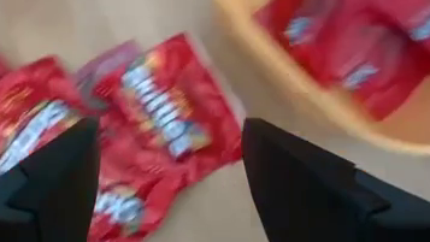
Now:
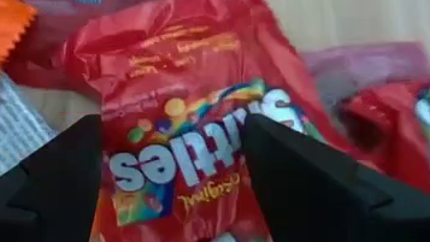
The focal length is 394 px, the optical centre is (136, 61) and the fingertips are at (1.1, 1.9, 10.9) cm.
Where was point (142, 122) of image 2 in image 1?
[0, 144]
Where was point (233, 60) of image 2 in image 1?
[30, 98]
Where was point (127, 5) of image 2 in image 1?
out of view
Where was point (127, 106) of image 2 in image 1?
out of view
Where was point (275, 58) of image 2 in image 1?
[52, 87]
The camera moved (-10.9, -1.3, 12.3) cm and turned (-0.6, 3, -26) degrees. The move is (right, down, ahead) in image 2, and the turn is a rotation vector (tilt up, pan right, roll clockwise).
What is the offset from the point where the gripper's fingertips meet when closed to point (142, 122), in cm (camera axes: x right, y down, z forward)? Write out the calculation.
In image 1: (0, 144)
Lens distortion: small
Corrected for the turn = (0, 144) rotated by (0.6, -3, 26) degrees = (-45, 68)
Shift in x = -45 - 142 = -187 px
Pixels from centre = -45 - 136 = -181 px
Depth = (focal length * move right - pixels from centre * move ahead) / shift = (394 * (-10.9) - (-181) * 12.3) / (-187) = (-4294.6 - (-2226.3)) / (-187) = -2068.3 / (-187) = 11.1 cm
Right of the camera = (x - centre x) * depth / focal length = (142 - 136) * 11.1 / 394 = 0.2 cm
Down from the camera = (y - centre y) * depth / focal length = (122 - 61) * 11.1 / 394 = 1.7 cm
Offset = (right, down, depth) - fingertips = (0.2, 1.7, 11.1) - (1.1, 1.9, 10.9) = (-0.9, -0.2, 0.2) cm
Is that point where the fingertips would close? yes
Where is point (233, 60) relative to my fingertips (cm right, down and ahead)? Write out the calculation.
In image 1: (30, 98)
Lens distortion: small
Corrected for the turn = (30, 98) rotated by (0.6, -3, 26) degrees = (4, 39)
Shift in x = 4 - 233 = -229 px
Pixels from centre = 4 - 136 = -132 px
Depth = (focal length * move right - pixels from centre * move ahead) / shift = (394 * (-10.9) - (-132) * 12.3) / (-229) = (-4294.6 - (-1623.6)) / (-229) = -2671 / (-229) = 11.7 cm
Right of the camera = (x - centre x) * depth / focal length = (233 - 136) * 11.7 / 394 = 2.9 cm
Down from the camera = (y - centre y) * depth / focal length = (60 - 61) * 11.7 / 394 = 0.0 cm
Offset = (right, down, depth) - fingertips = (2.9, 0.0, 11.7) - (1.1, 1.9, 10.9) = (1.8, -1.9, 0.8) cm
Is that point where the fingertips would close? maybe
